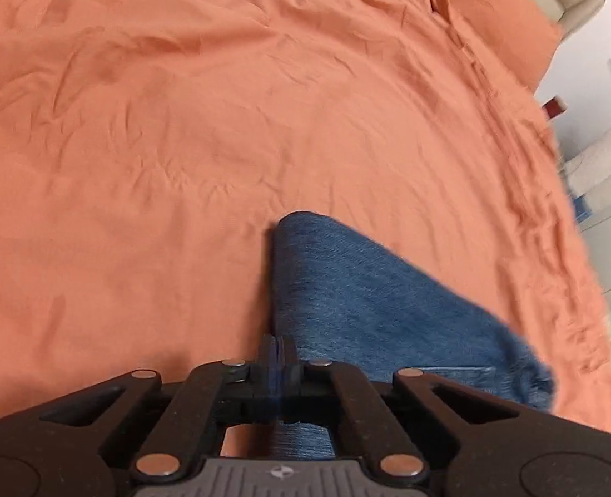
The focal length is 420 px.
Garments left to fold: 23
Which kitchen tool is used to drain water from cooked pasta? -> A colander
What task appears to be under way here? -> The gripper seems to be handling or folding a piece of clothing.
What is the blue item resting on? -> It is resting on an orange sheet.
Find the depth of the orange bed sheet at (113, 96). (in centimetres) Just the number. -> 21.2
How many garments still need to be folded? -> 23 garments
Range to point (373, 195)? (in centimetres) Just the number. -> 35.5
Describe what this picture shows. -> A black gripper is held over a piece of dark blue denim-like fabric lying on a wrinkled orange sheet.
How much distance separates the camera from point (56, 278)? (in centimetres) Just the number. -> 16.1
